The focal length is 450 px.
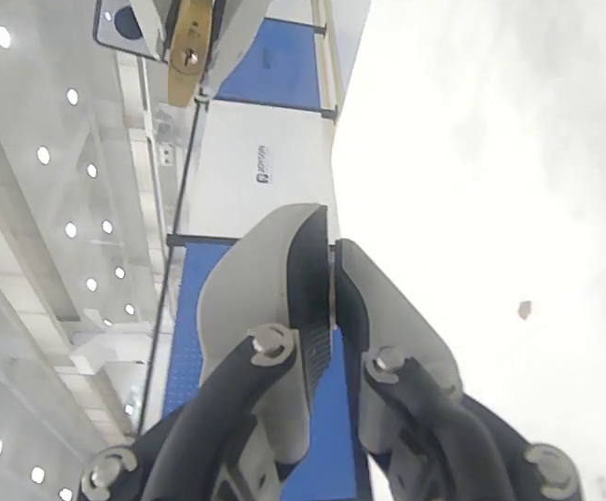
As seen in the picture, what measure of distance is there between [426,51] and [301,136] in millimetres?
3218

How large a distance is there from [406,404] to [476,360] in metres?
0.258

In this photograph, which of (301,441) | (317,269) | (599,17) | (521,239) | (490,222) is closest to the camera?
(301,441)

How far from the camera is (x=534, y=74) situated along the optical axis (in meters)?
0.269

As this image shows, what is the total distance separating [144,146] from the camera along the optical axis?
5413 mm

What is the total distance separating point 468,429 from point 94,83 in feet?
18.843

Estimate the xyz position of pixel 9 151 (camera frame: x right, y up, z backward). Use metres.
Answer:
(-3.090, 1.042, -4.863)

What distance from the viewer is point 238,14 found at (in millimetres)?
169

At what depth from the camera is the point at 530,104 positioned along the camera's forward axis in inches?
10.65

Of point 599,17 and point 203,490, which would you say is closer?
point 203,490

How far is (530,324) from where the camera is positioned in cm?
25.7

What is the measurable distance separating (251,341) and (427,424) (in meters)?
0.038

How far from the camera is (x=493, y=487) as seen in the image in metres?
0.064

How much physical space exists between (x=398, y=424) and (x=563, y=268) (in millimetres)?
196

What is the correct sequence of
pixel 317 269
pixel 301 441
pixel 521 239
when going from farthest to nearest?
pixel 521 239
pixel 317 269
pixel 301 441

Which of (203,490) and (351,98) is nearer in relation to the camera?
(203,490)

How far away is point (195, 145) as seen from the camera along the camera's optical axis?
3385 millimetres

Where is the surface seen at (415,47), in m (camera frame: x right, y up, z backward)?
(0.123, 0.223, -0.474)

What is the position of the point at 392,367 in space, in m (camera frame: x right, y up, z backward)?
(0.018, -0.023, -0.088)

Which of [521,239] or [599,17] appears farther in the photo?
[521,239]

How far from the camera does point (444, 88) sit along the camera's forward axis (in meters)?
0.395

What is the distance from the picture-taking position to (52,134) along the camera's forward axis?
5.111m

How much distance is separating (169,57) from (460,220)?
265 mm
